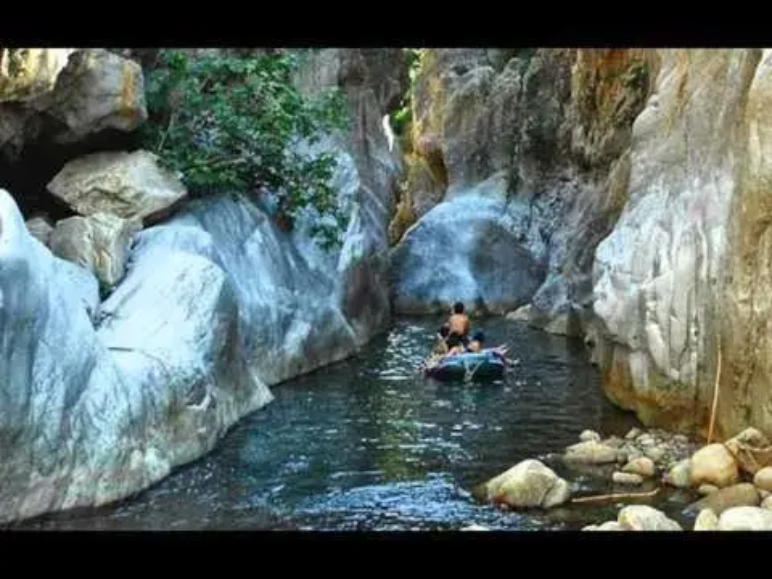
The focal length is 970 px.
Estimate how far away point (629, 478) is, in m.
10.133
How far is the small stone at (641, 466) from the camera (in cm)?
1035.2
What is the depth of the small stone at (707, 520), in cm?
826.6
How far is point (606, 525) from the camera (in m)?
8.352
